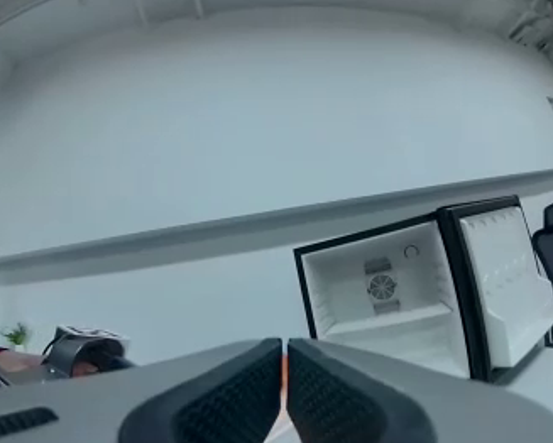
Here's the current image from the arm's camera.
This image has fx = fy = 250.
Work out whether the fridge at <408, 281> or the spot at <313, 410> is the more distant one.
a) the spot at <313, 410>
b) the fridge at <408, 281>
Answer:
b)
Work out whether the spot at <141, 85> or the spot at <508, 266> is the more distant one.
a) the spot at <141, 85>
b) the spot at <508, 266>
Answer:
a)
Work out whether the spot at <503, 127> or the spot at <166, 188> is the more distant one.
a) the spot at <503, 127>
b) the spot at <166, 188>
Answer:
a)
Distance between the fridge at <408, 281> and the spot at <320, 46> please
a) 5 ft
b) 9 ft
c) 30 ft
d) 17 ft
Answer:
a)
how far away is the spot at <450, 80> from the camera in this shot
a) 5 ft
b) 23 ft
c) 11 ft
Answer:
a)
